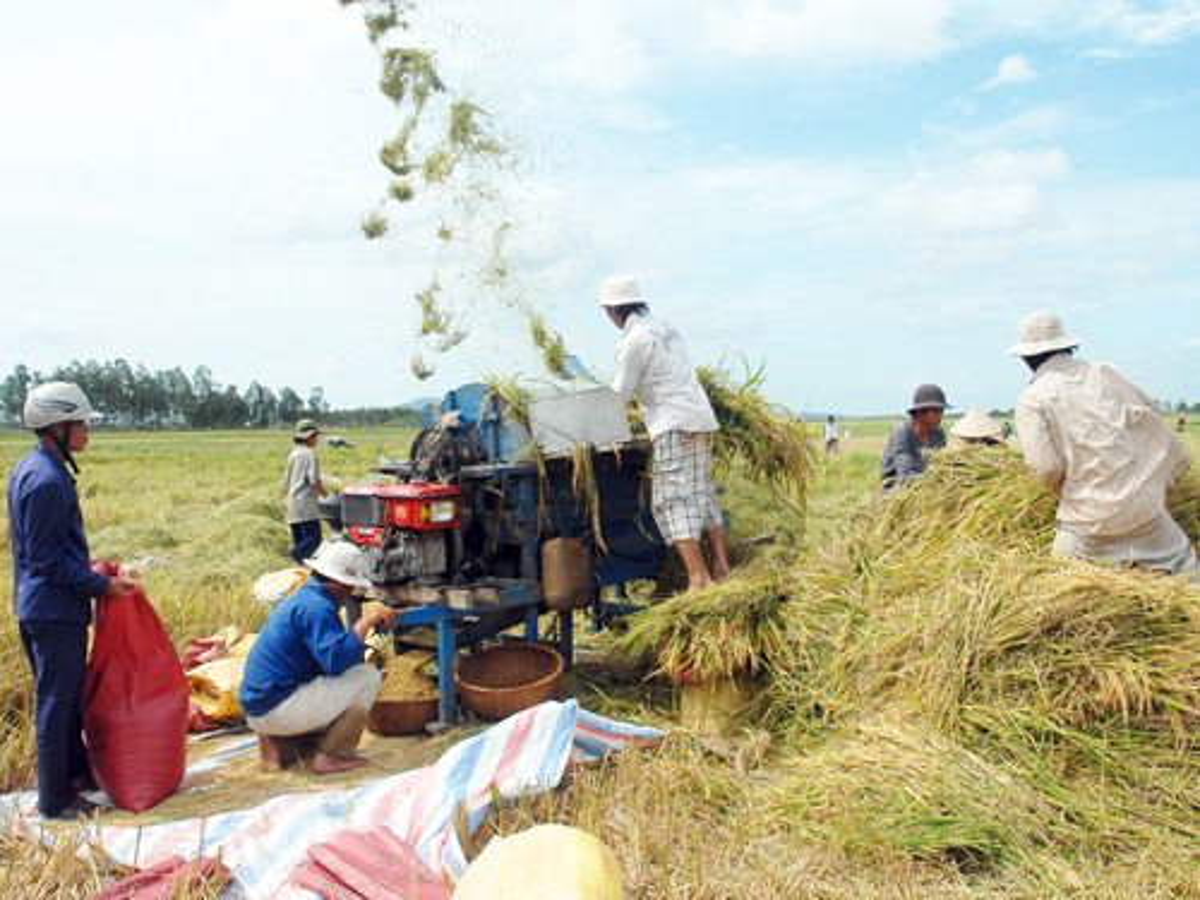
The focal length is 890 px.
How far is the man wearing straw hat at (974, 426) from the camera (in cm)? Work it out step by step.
Edges: (957, 421), (1005, 445)
True span ≈ 35.4 cm
Span in the image = √((1005 - 957)² + (445 - 421)²) = 54 px
Distance from the camera = focal length × true span / span in the image = 890 × 35.4 / 54 = 583.4 cm
